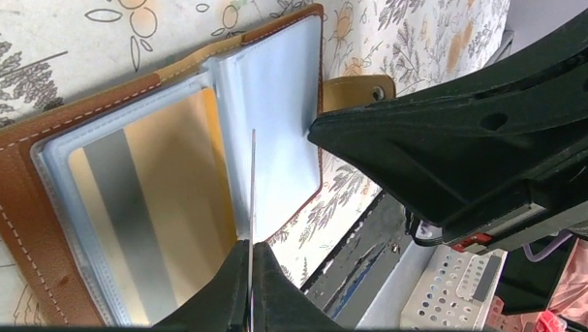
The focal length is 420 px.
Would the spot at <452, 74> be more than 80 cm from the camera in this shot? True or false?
false
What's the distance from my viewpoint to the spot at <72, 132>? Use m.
The camera sees the spot at <72, 132> at a depth of 0.106 m.
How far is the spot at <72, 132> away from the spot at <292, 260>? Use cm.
The vector from the spot at <72, 132> to the spot at <292, 260> has a length of 17.0 cm.
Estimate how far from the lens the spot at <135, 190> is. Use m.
Looking through the camera, the spot at <135, 190> is about 0.128 m away.
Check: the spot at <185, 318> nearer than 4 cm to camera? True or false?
false
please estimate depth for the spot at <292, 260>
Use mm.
The camera is separated from the spot at <292, 260> by 251 mm.
